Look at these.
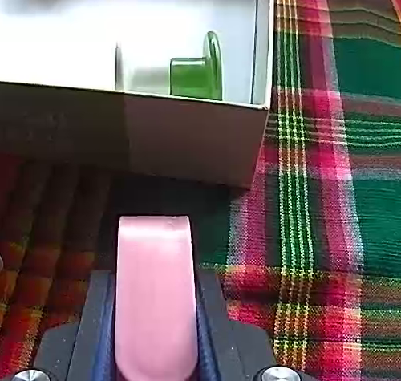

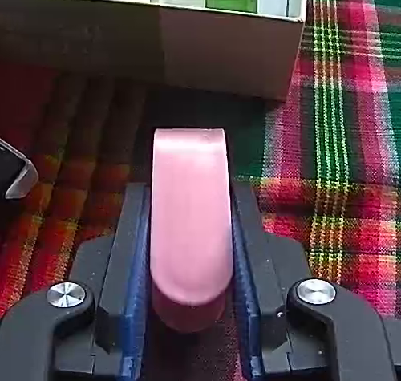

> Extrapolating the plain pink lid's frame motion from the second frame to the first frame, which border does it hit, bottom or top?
bottom
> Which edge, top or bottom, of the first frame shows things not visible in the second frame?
top
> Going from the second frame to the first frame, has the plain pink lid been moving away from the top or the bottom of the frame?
the top
